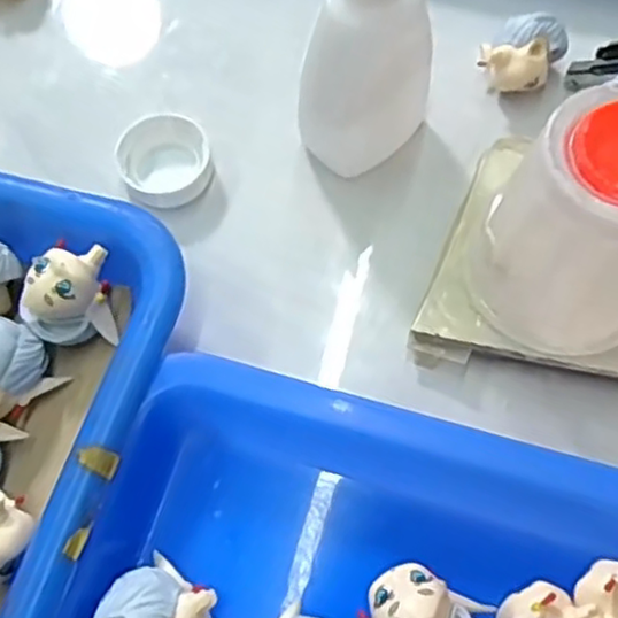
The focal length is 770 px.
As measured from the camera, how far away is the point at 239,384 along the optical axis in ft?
0.670

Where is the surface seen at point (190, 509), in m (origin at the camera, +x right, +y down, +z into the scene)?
(-0.033, 0.055, 0.213)

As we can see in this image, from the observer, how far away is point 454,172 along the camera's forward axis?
25.9 cm

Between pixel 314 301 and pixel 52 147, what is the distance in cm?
10.8

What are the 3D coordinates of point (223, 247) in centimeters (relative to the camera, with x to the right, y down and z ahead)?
(-2.8, -2.0, 24.9)

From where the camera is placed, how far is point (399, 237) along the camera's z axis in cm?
25.0

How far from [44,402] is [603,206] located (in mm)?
161

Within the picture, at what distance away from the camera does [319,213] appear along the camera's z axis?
25.2cm

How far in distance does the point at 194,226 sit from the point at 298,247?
35mm

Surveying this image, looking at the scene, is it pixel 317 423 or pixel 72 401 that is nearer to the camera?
pixel 317 423

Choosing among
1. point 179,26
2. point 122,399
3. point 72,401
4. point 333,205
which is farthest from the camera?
point 179,26

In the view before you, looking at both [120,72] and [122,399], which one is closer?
[122,399]

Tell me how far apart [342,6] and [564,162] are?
72 mm

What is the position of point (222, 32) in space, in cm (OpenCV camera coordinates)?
(-3.2, -10.2, 28.1)

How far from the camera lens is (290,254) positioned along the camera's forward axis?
247 millimetres

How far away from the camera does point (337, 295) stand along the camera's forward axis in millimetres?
240

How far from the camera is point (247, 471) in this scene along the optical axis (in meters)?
0.218

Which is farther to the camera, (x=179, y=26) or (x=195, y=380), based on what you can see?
(x=179, y=26)

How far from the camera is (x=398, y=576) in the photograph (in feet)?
0.620

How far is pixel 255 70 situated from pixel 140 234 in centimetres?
8.7

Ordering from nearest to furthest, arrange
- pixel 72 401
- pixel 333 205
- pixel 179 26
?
pixel 72 401
pixel 333 205
pixel 179 26

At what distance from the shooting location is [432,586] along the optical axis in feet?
0.604

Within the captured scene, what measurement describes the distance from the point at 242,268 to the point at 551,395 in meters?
0.102
